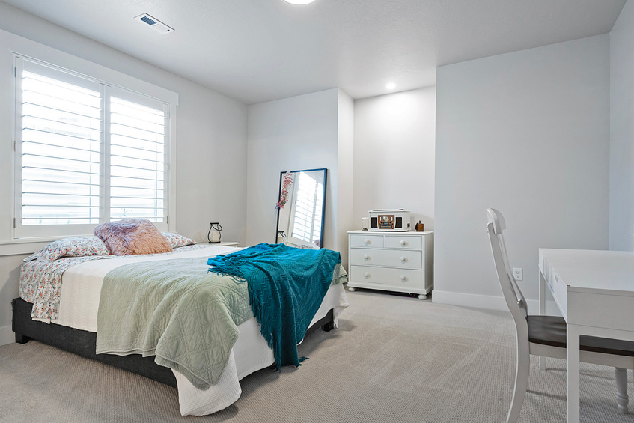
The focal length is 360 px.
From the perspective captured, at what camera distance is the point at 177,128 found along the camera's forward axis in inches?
164

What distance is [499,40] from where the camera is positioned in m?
3.43

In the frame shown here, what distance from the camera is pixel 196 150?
443cm

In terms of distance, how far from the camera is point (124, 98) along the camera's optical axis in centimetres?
360

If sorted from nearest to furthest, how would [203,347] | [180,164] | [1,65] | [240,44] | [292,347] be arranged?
[203,347], [292,347], [1,65], [240,44], [180,164]

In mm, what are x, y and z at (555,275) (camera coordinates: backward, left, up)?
(-1438, -949, -259)

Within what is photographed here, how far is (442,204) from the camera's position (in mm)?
3971

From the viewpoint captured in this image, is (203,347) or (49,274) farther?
(49,274)

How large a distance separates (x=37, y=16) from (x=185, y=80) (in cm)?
156

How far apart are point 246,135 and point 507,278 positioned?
4482mm

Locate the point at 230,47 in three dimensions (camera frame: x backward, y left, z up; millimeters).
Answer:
(-3533, 857, 1604)

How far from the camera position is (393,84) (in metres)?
4.53

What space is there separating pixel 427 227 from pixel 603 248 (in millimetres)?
1781

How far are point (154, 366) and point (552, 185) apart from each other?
3.68m

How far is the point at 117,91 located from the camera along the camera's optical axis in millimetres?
3541

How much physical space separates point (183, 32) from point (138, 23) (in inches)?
14.4

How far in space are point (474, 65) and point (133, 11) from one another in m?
3.28

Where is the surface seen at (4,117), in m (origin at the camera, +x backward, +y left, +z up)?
(-2.69, 2.39, 0.71)

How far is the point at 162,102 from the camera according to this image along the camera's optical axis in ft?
13.1

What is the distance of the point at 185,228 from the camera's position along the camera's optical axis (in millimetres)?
4261

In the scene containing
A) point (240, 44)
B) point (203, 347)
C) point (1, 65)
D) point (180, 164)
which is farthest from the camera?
point (180, 164)

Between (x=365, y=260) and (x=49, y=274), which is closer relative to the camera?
(x=49, y=274)
